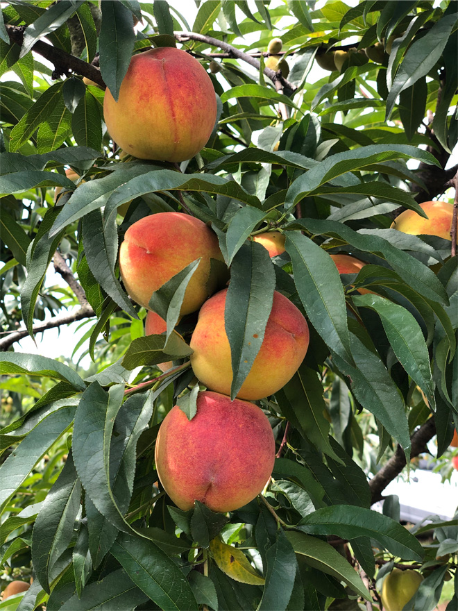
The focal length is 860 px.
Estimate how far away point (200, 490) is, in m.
0.561
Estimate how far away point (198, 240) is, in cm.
60.3
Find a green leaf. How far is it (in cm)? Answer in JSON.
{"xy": [248, 308], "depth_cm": 54.1}
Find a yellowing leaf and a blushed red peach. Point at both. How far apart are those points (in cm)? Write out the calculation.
Yellowing leaf: pixel (234, 563), depth ≈ 58.2 cm
Blushed red peach: pixel (215, 453), depth ≈ 55.8 cm
Difference in the image plane ≈ 8.0 cm
Depth difference = 58.2 − 55.8 = 2.4 cm
Straight-line distance = √(difference in the image plane² + depth difference²) = √(8.0² + 2.4²) = 8.4 cm
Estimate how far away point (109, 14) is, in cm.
65.0
